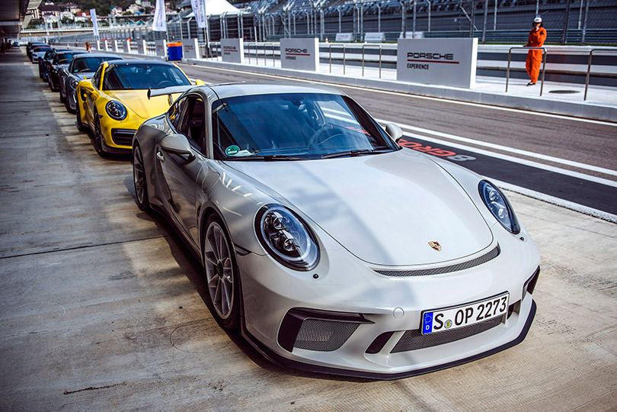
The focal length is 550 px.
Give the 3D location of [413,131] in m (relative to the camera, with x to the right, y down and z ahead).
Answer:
(1.97, -1.40, 10.41)

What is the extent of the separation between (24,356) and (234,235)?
1.40m

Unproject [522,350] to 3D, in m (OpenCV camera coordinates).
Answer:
(1.21, 0.81, 3.12)

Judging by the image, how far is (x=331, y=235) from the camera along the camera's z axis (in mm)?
2855

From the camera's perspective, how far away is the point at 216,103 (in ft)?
13.4

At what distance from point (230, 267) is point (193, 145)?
1.33 m

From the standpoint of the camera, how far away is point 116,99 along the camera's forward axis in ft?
26.2

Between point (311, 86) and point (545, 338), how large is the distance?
2.62m

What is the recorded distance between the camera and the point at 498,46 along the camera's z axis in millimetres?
23656

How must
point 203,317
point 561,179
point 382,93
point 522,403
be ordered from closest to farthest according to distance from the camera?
point 522,403, point 203,317, point 561,179, point 382,93

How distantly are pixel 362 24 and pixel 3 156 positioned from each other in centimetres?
3222

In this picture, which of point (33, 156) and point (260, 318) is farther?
point (33, 156)

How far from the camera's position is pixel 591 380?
111 inches

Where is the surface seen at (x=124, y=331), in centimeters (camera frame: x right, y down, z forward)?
(-113, 77, 340)

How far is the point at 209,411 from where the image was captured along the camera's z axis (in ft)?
8.61

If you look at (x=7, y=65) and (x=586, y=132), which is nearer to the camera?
(x=586, y=132)

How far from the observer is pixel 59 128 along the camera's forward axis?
1143 cm

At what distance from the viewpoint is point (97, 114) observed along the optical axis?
8.10 m

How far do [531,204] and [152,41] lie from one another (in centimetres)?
5268

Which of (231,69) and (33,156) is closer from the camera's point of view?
(33,156)

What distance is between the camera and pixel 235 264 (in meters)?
2.99

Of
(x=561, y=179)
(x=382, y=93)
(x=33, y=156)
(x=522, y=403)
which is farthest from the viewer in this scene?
(x=382, y=93)

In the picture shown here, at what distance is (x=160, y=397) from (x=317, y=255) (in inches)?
41.2
